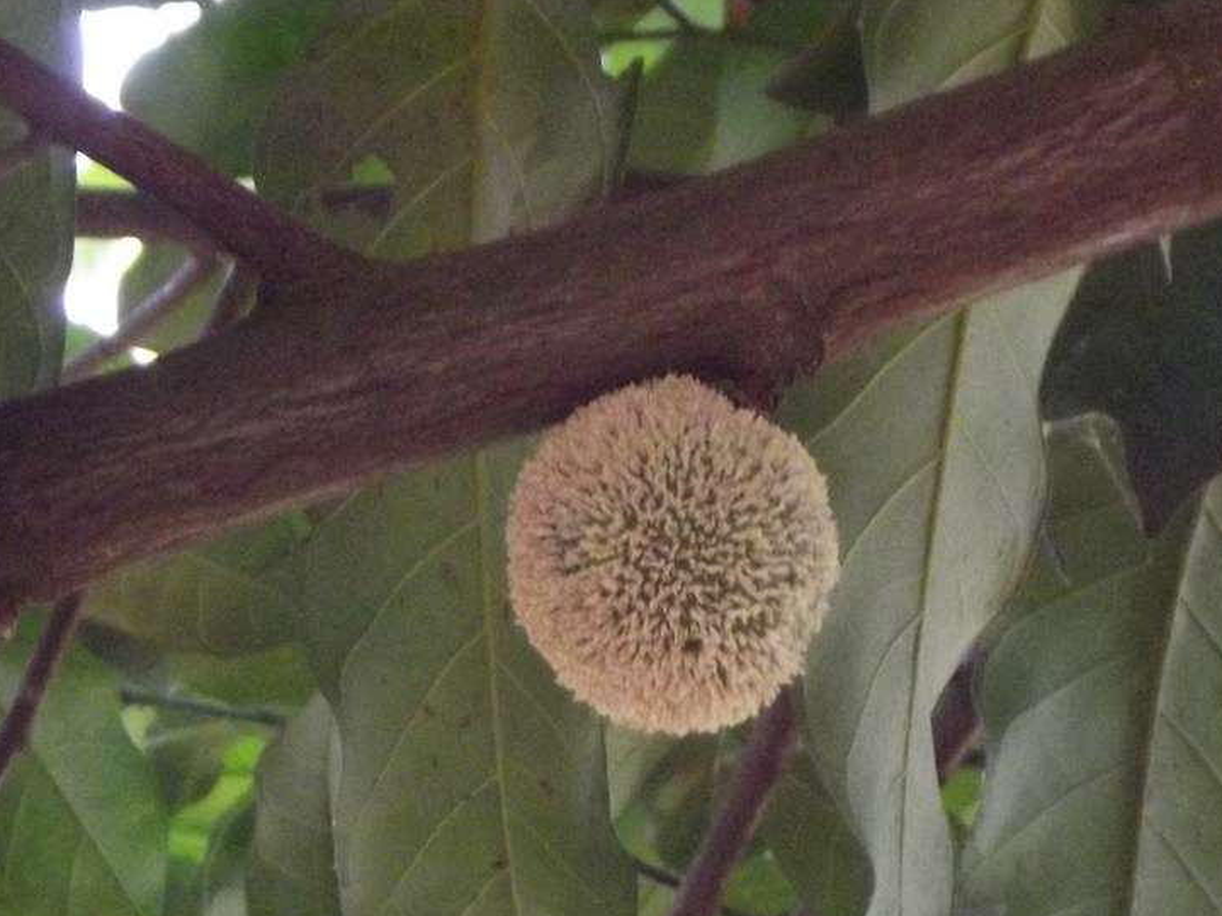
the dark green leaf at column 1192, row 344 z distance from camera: 20.2 in
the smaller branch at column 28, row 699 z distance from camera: 22.9 in
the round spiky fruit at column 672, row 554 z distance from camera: 18.9 in
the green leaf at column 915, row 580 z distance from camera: 21.5 in
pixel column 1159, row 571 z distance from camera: 23.0 in
